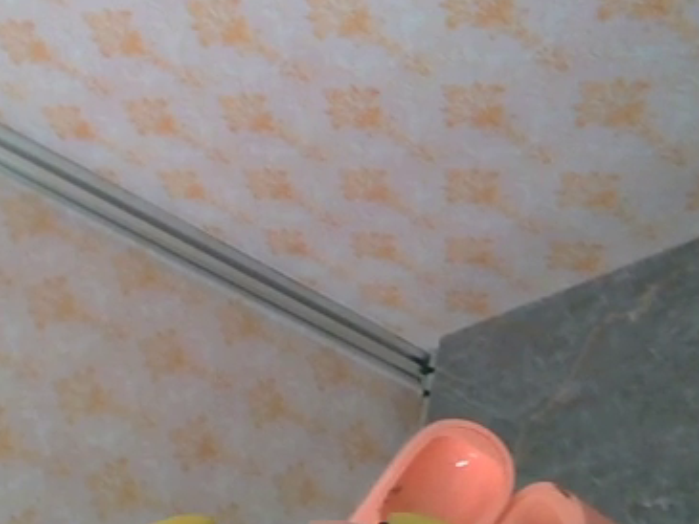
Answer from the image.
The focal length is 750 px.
Does the spot at pixel (211,450) or the spot at pixel (504,27) sit farther from the camera?
(a) the spot at pixel (211,450) (b) the spot at pixel (504,27)
Answer:
a
distance from the spot at pixel (504,27) to the spot at pixel (211,450)?
(a) 49.8 cm (b) 107.0 cm
Answer:
a
How do the spot at pixel (579,4) and the spot at pixel (249,77) compare, which is closer to the camera?
(a) the spot at pixel (579,4) (b) the spot at pixel (249,77)
Answer:
a
Can you tell how far the spot at pixel (106,270) is from the camera?
(a) 45.1 cm (b) 75.7 cm (c) 127.1 cm
Answer:
b
